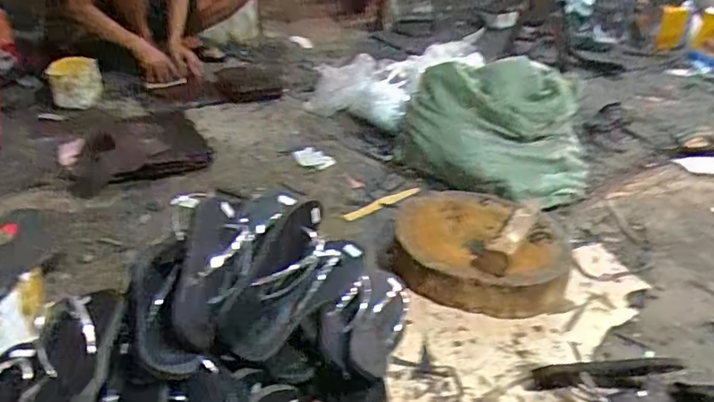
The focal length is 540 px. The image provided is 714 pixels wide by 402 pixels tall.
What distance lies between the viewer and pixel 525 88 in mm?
1503

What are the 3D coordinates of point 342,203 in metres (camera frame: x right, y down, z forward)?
(-0.036, 0.006, 1.331)

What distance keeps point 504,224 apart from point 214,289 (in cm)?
66.8

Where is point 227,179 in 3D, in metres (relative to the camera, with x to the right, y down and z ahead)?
(-0.355, -0.059, 1.487)

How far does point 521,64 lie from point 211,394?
1248 millimetres

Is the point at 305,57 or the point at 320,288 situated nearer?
the point at 320,288

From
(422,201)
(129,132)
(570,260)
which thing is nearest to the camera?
(570,260)

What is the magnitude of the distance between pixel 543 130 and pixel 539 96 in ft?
0.310

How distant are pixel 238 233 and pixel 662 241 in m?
1.024

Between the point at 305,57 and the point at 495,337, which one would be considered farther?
the point at 305,57

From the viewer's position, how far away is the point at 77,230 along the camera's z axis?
1.141 meters

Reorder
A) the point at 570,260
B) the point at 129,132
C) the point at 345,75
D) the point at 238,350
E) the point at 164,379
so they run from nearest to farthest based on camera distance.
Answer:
the point at 164,379, the point at 238,350, the point at 570,260, the point at 129,132, the point at 345,75

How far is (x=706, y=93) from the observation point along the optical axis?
2291 mm

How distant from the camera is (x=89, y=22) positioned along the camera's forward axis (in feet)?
5.606

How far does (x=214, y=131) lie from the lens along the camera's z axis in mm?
1548

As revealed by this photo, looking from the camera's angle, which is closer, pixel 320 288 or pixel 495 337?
pixel 320 288

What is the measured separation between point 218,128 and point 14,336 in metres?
0.864

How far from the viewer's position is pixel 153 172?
1415 millimetres

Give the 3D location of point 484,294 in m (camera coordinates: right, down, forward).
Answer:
(0.234, 0.171, 0.977)

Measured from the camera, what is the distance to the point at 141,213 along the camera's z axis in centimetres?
120.2

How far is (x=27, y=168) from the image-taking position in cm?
141.7

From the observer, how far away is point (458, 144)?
1540 millimetres

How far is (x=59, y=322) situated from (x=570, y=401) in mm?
719
